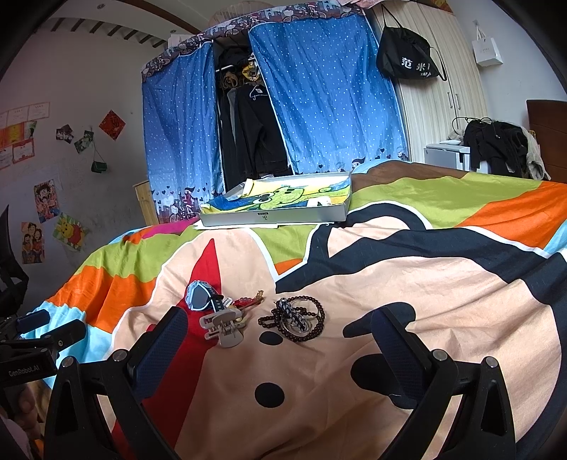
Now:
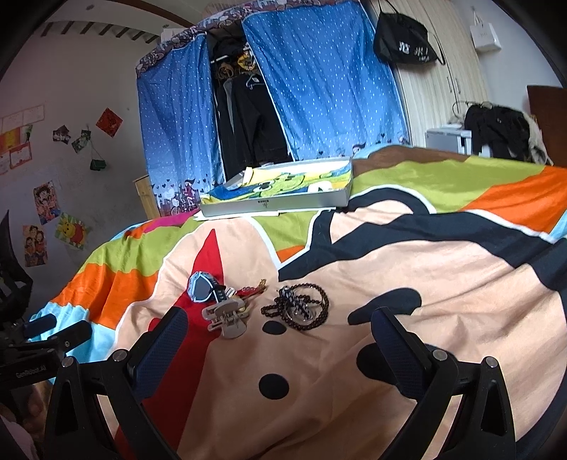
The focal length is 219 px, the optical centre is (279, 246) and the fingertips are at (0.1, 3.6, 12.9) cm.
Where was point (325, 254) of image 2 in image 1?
[323, 268]
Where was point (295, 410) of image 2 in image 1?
[291, 418]
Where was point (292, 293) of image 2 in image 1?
[289, 305]
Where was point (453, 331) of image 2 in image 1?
[446, 344]
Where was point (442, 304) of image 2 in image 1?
[435, 318]
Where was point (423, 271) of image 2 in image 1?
[418, 287]
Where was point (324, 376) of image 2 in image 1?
[319, 387]
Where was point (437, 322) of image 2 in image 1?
[430, 335]
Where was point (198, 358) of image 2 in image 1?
[195, 365]
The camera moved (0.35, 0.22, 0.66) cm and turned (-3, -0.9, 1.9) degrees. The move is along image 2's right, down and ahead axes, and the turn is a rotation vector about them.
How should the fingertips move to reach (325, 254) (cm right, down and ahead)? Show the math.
Match in image 1: (323, 268)
Lens distortion: small
Corrected for the turn = (323, 268) rotated by (3, 0.9, -1.9) degrees = (327, 255)
Disparity in x = 327 - 325 = 2 px, too small to triangulate
Depth ≈ 35.0 cm
Right of the camera = (x - centre x) · depth / focal length = (325 - 279) · 35.0 / 219 = 7.4 cm
Down from the camera = (y - centre y) · depth / focal length = (254 - 246) · 35.0 / 219 = 1.3 cm
Offset = (right, down, depth) - fingertips = (7.4, 1.3, 35.0) - (0.1, 3.6, 12.9) = (7.3, -2.3, 22.1) cm
If I closed now, would that point be between the fingertips? no
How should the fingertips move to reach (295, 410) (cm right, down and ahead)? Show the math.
Match in image 1: (291, 418)
Lens distortion: too large to triangulate
Depth ≈ 14.1 cm
Right of the camera ≈ 1.3 cm
Down from the camera ≈ 13.4 cm
Offset = (right, down, depth) - fingertips = (1.3, 13.4, 14.1) - (0.1, 3.6, 12.9) = (1.2, 9.8, 1.2) cm
If I closed now, would that point be between the fingertips? no
